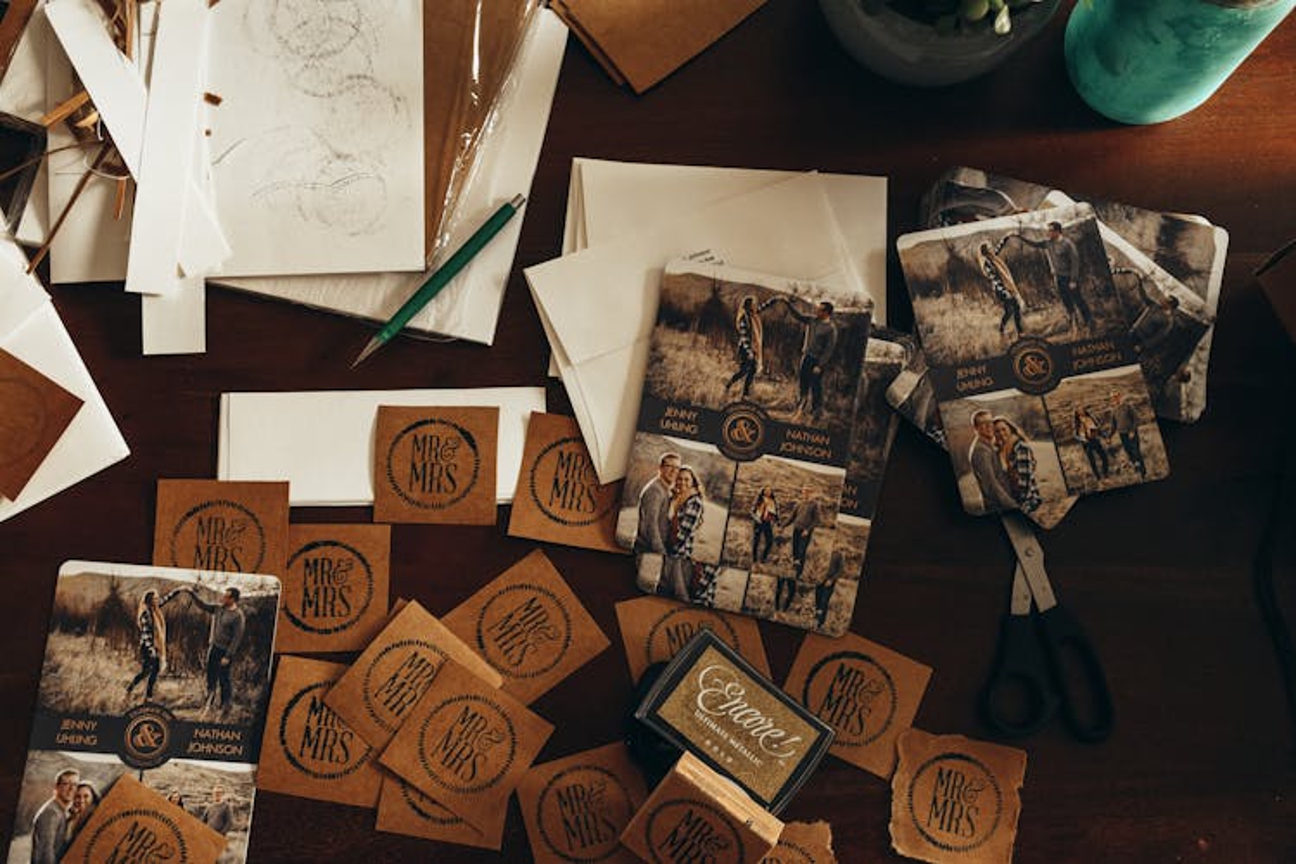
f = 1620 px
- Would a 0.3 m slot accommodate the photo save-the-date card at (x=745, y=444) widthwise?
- yes
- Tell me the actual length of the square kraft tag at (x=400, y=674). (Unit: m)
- 0.070 m
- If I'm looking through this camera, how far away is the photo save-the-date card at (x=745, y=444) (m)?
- 0.832 m
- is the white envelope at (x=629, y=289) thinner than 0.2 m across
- yes
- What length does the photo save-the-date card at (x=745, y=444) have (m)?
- 0.172 m
